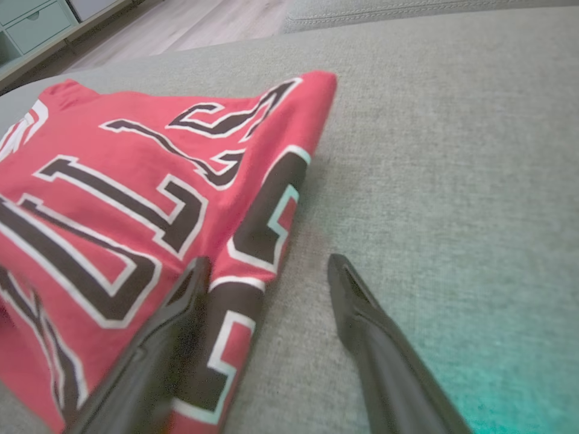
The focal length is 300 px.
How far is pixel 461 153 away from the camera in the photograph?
118mm

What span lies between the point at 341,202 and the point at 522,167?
0.063 metres

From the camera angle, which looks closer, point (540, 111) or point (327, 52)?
point (540, 111)

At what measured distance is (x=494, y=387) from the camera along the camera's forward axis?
0.070 metres

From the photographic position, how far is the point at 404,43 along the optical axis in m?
0.191

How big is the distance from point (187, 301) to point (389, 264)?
2.43 inches

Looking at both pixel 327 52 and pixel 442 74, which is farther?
pixel 327 52

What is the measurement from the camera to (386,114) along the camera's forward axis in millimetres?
142

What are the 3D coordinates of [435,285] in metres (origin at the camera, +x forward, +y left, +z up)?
(0.087, -0.042, -0.020)

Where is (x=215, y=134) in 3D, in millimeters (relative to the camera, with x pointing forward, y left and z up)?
(135, 34, 37)

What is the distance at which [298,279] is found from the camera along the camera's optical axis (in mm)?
96

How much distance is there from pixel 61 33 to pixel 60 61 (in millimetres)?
315

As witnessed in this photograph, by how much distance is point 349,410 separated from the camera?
72mm

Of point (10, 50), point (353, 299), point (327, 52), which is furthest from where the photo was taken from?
point (10, 50)

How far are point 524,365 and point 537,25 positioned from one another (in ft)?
0.660

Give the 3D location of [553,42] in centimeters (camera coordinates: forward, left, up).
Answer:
(16.3, -13.6, 9.0)

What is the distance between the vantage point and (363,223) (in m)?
0.105

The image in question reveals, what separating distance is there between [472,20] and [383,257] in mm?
191

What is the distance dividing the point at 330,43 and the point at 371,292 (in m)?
0.190

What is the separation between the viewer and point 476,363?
0.073 metres

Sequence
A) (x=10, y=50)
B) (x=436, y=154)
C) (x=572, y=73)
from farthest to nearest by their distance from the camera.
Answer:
1. (x=10, y=50)
2. (x=572, y=73)
3. (x=436, y=154)

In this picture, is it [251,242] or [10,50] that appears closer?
[251,242]

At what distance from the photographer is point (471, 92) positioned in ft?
0.465
